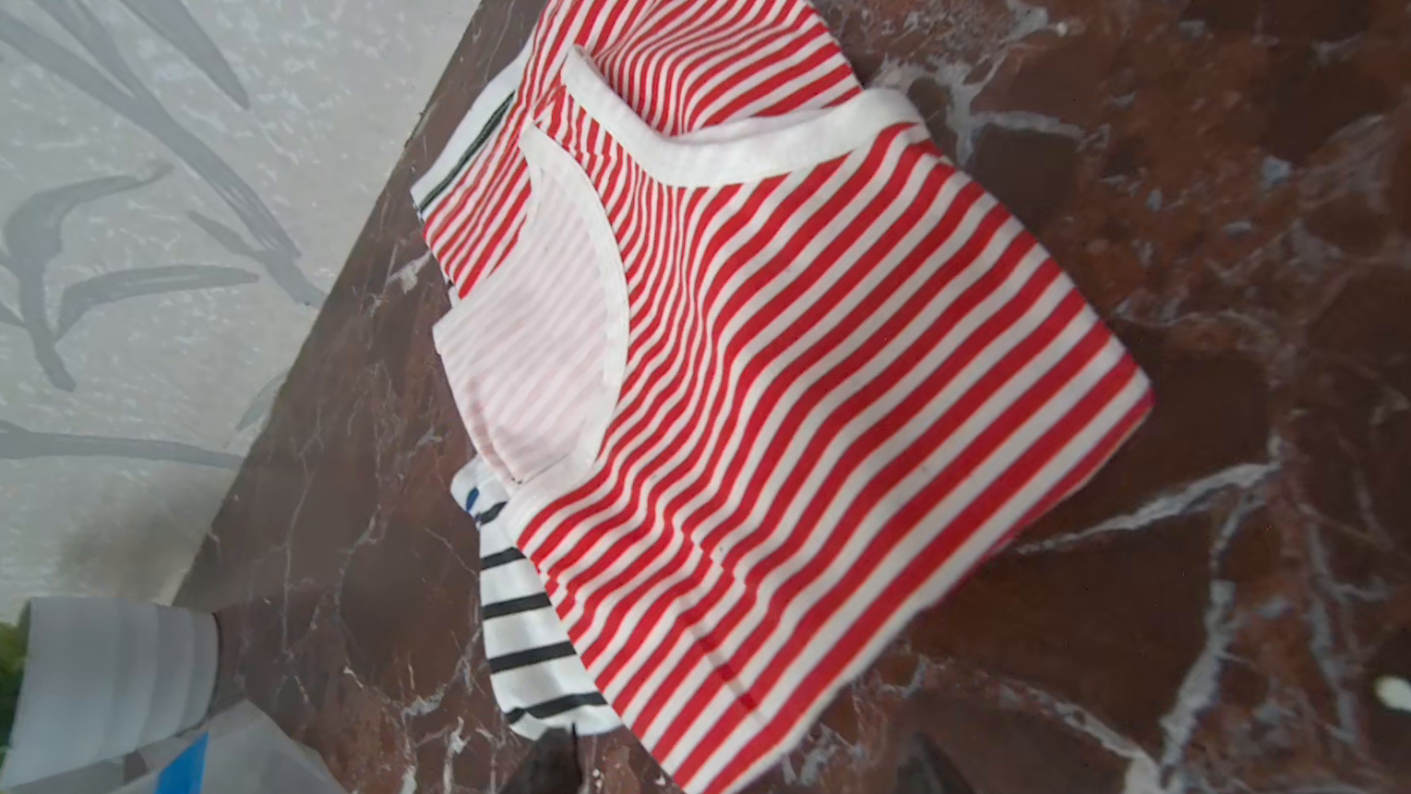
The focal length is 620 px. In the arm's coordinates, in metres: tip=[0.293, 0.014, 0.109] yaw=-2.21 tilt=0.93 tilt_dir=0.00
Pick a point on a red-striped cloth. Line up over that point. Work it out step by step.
Red-striped cloth: at (825, 380)
Spot straight below the gripper: (966, 670)
Gap right in the picture ≈ -0.019 m
Gap up in the picture ≈ 0.072 m
Picture right, in the arm's axes = (cos(yaw), sin(yaw)) = (cos(-2.21), sin(-2.21)) = (-0.597, -0.803)
Picture up, in the arm's axes = (-sin(yaw), cos(yaw)) = (0.803, -0.597)
Move = gap right × picture right + gap up × picture up = -0.019 × (-0.597, -0.803) + 0.072 × (0.803, -0.597) = (0.069, -0.028) m
New position = tip + move = (0.293, 0.014) + (0.069, -0.028) = (0.362, -0.014) m
Distance to move = √(0.069² + (-0.028)²) = 0.074 m
Lined up before moving (within 0.02 m)? 0.074 ≥ 0.02, so no
